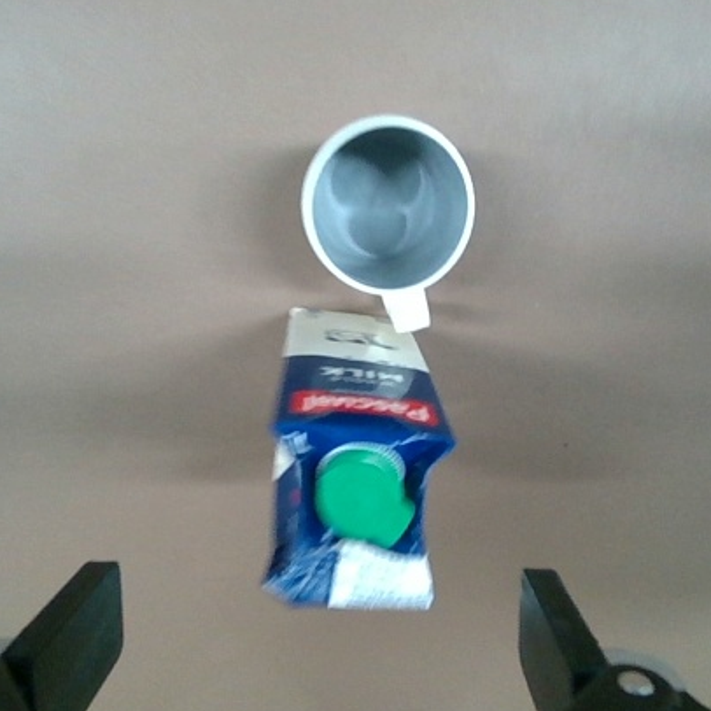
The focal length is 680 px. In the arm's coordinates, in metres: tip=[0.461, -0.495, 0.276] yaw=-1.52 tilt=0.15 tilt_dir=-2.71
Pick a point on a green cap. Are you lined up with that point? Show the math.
Green cap: pixel (365, 503)
Where the gripper would land: (322, 464)
Gap right in the picture ≈ 0.015 m
Gap up in the picture ≈ -0.014 m
Picture right, in the arm's axes = (cos(yaw), sin(yaw)) = (cos(-1.52), sin(-1.52)) = (0.051, -0.999)
Picture up, in the arm's axes = (-sin(yaw), cos(yaw)) = (0.999, 0.051)
Move = gap right × picture right + gap up × picture up = 0.015 × (0.051, -0.999) + (-0.014) × (0.999, 0.051) = (-0.013, -0.016) m
Target = tip + move = (0.461, -0.495) + (-0.013, -0.016) = (0.448, -0.511) m
Distance to move = √((-0.013)² + (-0.016)²) = 0.021 m
Lined up (within 0.02 m)? 0.021 ≥ 0.02, so no
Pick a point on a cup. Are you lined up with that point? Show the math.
Cup: pixel (387, 197)
Where the gripper would land: (322, 464)
Gap right in the picture ≈ 0.042 m
Gap up in the picture ≈ 0.094 m
Picture right, in the arm's axes = (cos(yaw), sin(yaw)) = (cos(-1.52), sin(-1.52)) = (0.051, -0.999)
Picture up, in the arm's axes = (-sin(yaw), cos(yaw)) = (0.999, 0.051)
Move = gap right × picture right + gap up × picture up = 0.042 × (0.051, -0.999) + 0.094 × (0.999, 0.051) = (0.096, -0.037) m
Target = tip + move = (0.461, -0.495) + (0.096, -0.037) = (0.557, -0.532) m
Distance to move = √(0.096² + (-0.037)²) = 0.103 m
Lined up (within 0.02 m)? 0.103 ≥ 0.02, so no
